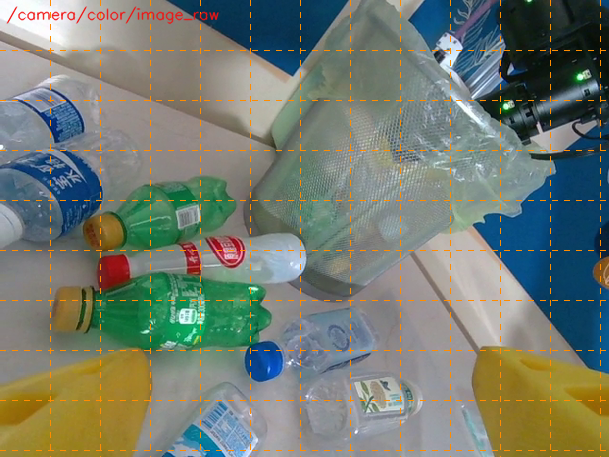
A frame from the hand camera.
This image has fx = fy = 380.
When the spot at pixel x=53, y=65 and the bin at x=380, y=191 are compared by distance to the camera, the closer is the bin at x=380, y=191.
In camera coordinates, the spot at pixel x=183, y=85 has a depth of 591 mm.
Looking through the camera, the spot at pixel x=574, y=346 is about 654 mm away.
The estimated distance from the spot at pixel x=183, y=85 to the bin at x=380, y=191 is 388 mm.
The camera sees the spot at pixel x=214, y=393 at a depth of 256 mm.
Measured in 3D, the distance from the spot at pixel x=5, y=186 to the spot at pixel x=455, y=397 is 582 mm.
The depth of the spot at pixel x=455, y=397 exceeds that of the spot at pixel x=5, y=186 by 281 mm.
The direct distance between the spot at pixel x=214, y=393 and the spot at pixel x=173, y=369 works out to 59 mm.
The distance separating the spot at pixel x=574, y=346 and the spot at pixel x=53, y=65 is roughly 911 mm.
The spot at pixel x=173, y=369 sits 297 mm from the camera.
